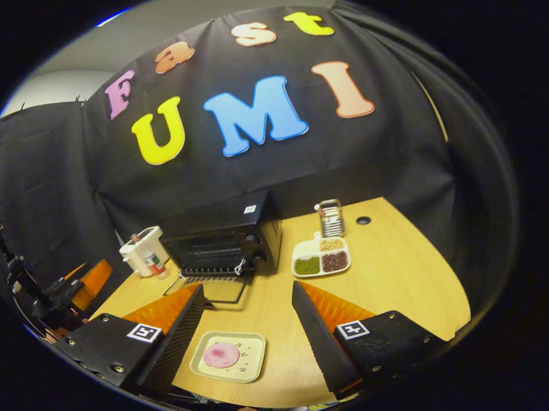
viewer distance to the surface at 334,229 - 566 mm
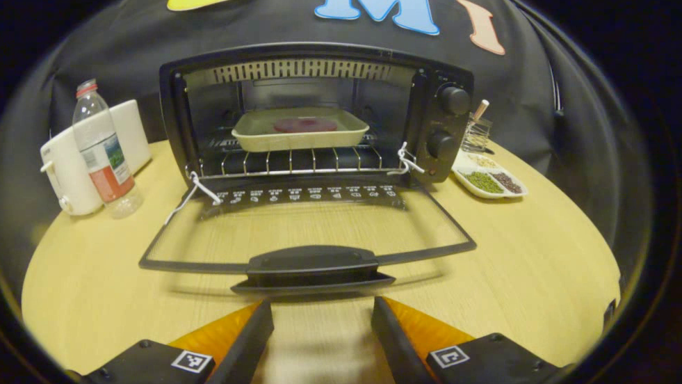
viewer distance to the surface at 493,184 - 317 mm
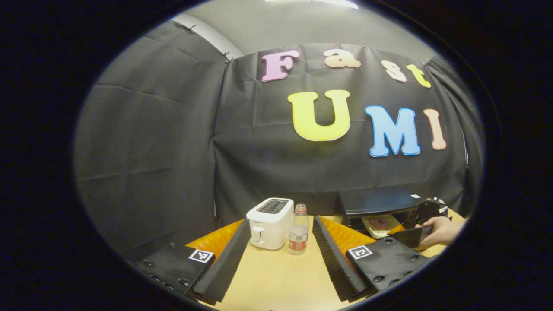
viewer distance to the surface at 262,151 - 788 mm
